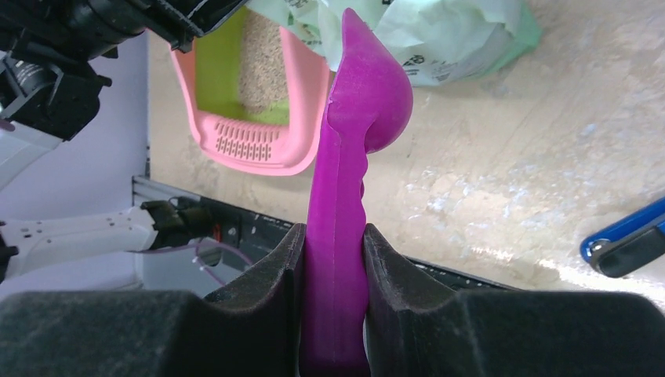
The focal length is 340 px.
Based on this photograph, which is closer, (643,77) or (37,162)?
(643,77)

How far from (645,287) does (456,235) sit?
0.206m

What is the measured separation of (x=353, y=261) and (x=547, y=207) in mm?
382

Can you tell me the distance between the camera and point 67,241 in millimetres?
475

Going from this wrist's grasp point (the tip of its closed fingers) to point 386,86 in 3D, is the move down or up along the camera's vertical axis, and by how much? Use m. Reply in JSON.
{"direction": "up", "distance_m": 0.068}

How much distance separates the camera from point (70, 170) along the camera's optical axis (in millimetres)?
749

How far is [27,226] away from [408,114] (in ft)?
1.750

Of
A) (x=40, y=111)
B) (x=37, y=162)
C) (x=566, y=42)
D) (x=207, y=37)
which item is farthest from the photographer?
(x=37, y=162)

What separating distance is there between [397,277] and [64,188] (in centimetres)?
90.9

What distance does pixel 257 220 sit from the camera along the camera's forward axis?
65.7cm

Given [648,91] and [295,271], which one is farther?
[648,91]

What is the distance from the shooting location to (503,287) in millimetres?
444

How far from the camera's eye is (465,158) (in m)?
0.450

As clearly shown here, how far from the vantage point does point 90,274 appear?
0.820 m

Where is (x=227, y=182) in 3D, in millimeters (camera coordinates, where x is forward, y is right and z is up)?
(694, -226, 24)

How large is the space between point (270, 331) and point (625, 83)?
45.6 cm

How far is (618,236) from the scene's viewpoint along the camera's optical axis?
36.8 cm

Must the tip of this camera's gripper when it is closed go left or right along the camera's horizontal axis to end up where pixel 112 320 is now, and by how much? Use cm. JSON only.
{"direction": "left", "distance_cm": 2.0}

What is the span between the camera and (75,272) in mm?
794

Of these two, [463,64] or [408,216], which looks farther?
[408,216]

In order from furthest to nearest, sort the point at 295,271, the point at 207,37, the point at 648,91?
the point at 207,37
the point at 648,91
the point at 295,271

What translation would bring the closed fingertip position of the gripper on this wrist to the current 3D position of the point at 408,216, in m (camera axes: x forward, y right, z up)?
(0.352, 0.103, -0.017)

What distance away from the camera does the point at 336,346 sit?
103 millimetres

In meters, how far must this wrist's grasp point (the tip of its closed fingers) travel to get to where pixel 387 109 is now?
0.065

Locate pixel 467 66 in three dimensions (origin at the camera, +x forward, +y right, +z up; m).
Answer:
(0.337, 0.128, 0.127)

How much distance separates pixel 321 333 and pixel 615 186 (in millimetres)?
414

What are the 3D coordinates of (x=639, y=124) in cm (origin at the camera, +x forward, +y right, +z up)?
(35.6, 31.8, 7.4)
